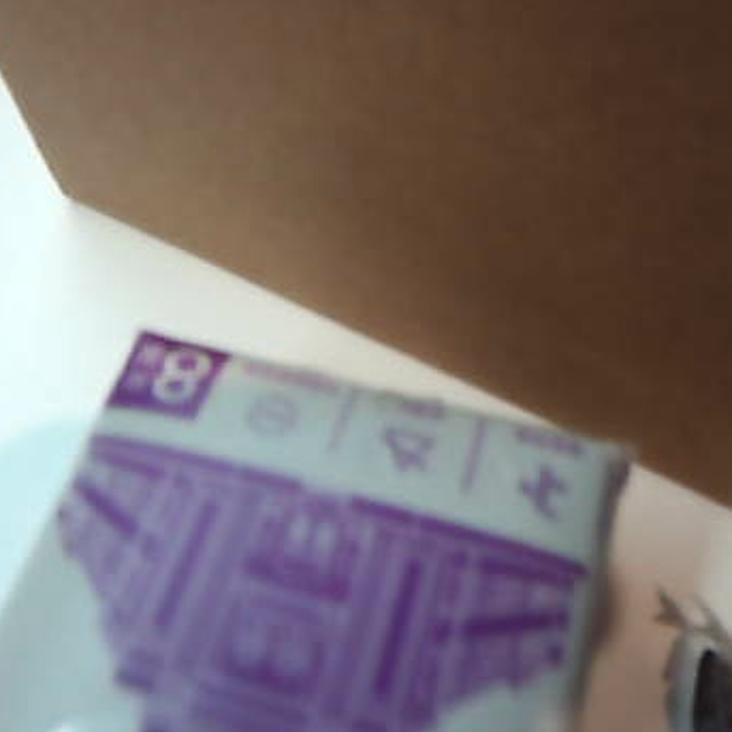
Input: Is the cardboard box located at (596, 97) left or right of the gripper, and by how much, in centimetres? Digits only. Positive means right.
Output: +2.5
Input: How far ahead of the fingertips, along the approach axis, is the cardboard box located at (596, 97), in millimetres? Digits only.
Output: 13
